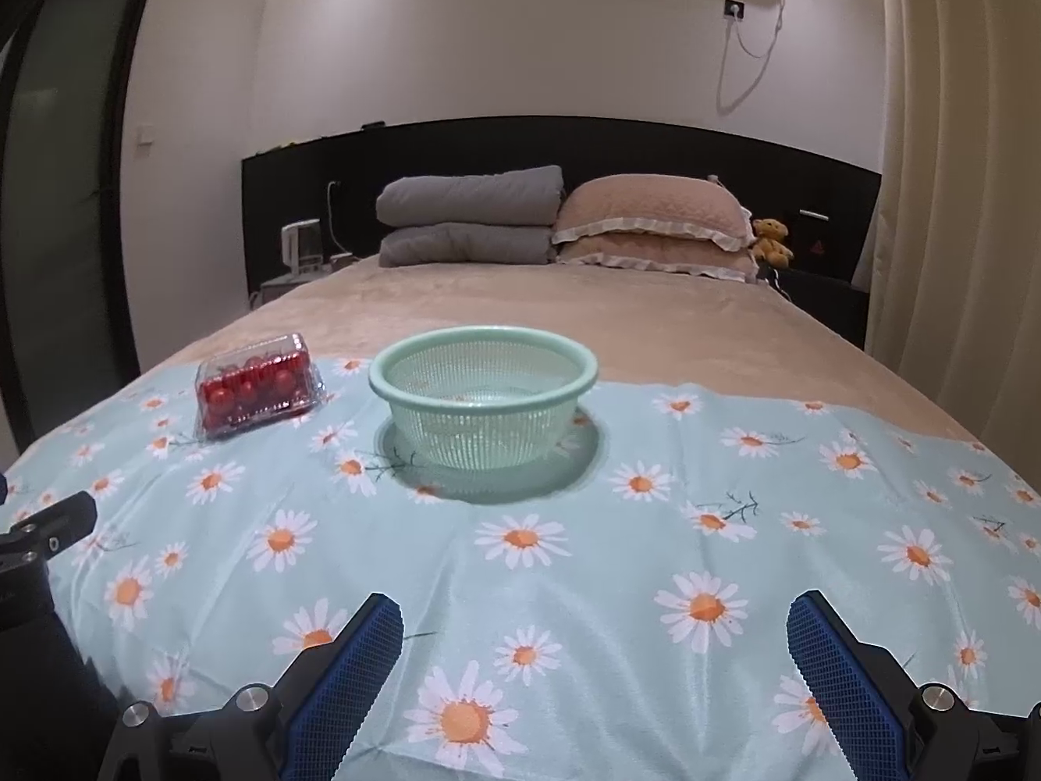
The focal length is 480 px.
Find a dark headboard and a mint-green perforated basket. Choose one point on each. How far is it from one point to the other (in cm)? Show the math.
Dark headboard: at (778, 180), depth ≈ 164.2 cm
Mint-green perforated basket: at (505, 403), depth ≈ 34.5 cm
Difference in the image plane ≈ 141.7 cm
Depth difference = 164.2 - 34.5 = 129.7 cm
Straight-line distance = √(difference in the image plane² + depth difference²) = √(141.7² + 129.7²) = 192.1 cm
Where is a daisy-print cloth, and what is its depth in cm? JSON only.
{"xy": [596, 709], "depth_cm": 23.3}
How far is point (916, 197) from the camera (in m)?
1.182
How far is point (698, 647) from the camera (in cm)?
26.4
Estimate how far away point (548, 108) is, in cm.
158.7
